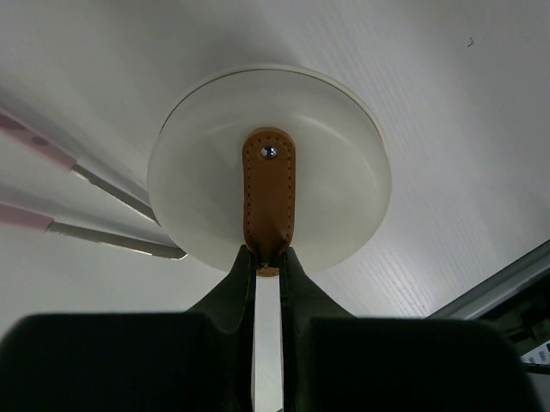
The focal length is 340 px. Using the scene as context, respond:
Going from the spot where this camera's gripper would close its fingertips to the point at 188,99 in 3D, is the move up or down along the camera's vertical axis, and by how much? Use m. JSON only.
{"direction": "up", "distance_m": 0.063}

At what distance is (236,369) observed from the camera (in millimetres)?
61

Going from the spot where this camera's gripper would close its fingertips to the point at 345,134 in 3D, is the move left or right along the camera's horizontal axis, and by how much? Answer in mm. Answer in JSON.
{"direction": "right", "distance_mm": 29}

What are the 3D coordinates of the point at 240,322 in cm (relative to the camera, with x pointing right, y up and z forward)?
(-0.7, -2.3, 6.7)

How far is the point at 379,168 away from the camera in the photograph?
0.15 meters

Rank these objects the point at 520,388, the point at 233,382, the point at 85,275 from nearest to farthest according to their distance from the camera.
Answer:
the point at 520,388
the point at 233,382
the point at 85,275

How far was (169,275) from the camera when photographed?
0.788ft

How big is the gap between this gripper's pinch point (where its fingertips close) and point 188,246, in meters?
0.04

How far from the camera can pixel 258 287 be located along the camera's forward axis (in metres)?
0.26

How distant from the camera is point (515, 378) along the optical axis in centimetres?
3.0

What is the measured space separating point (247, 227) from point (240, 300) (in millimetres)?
55

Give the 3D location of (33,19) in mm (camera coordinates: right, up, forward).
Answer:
(-121, 95, 166)

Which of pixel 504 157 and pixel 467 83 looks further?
pixel 504 157

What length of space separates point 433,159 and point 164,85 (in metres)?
0.18

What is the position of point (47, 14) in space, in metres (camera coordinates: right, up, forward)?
(-0.114, 0.098, 0.166)

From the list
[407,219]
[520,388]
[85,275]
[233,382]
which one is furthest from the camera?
[407,219]

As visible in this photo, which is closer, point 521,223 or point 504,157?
point 504,157

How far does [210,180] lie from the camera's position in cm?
13.7

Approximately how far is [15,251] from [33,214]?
0.102 ft

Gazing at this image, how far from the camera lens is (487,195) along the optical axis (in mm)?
252

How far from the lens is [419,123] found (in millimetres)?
220

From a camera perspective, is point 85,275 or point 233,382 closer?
point 233,382

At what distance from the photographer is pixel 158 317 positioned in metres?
0.03

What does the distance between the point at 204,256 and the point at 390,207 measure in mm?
144

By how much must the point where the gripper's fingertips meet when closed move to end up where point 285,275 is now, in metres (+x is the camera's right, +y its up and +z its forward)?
(0.005, -0.001, -0.044)

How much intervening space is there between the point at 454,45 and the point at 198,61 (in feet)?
0.50

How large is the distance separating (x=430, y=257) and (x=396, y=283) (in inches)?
1.36
